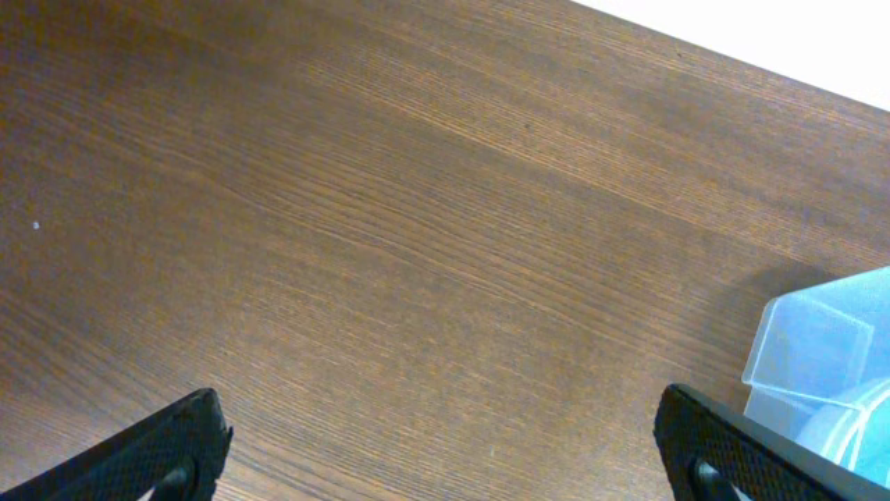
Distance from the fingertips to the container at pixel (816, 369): 0.334 m.
